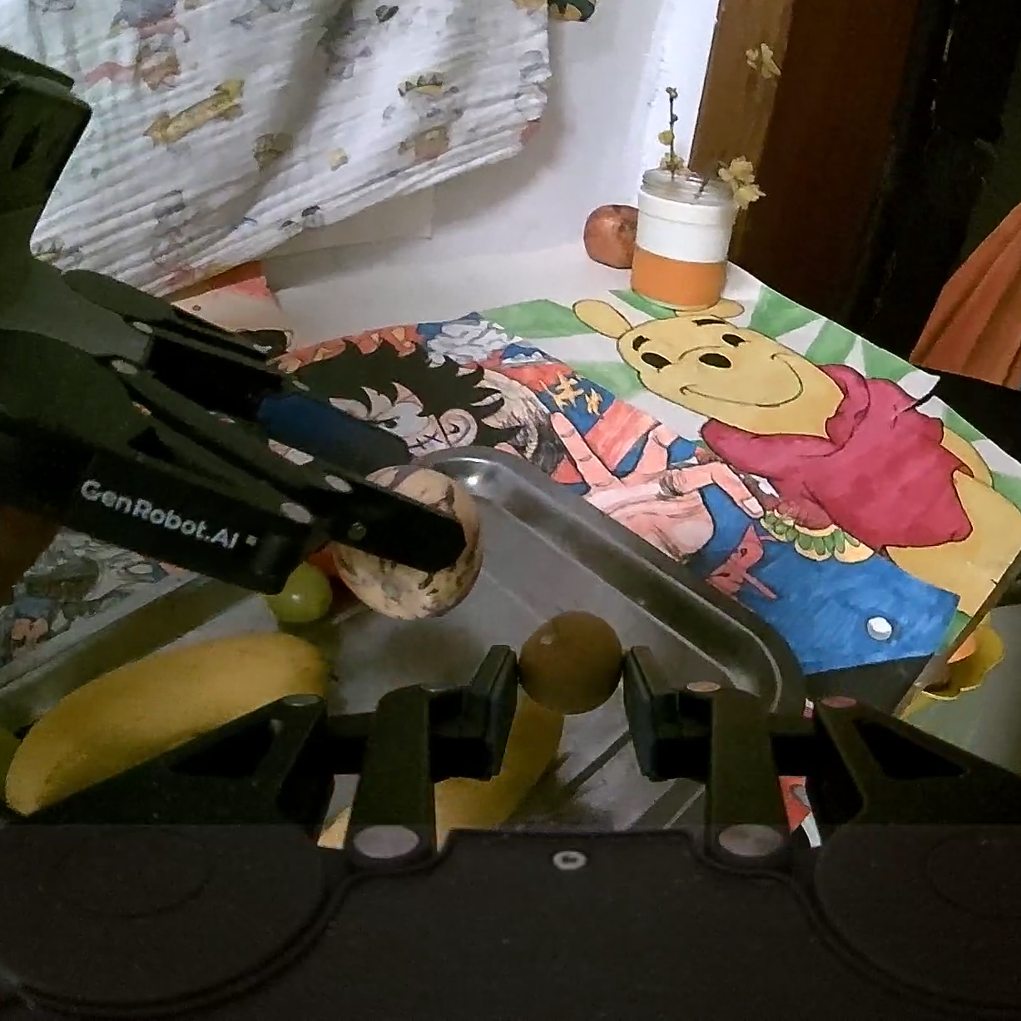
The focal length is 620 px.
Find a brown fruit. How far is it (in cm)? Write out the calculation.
Location: (571, 662)
Opposite edges: (535, 701), (610, 625)
Size in pixels = √((610 - 535)² + (701 - 625)²) = 107 px
Physical size ≈ 2.6 cm
Distance from the camera = focal length · physical size / size in pixels = 620 · 2.6 / 107 = 15.1 cm
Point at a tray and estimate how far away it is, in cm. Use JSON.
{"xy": [646, 597], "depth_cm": 25.8}
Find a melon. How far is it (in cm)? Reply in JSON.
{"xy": [428, 580], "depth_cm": 19.2}
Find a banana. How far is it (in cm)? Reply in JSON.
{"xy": [162, 705], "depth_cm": 16.4}
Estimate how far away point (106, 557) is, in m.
0.24
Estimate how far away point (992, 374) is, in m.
0.76
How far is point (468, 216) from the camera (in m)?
0.52
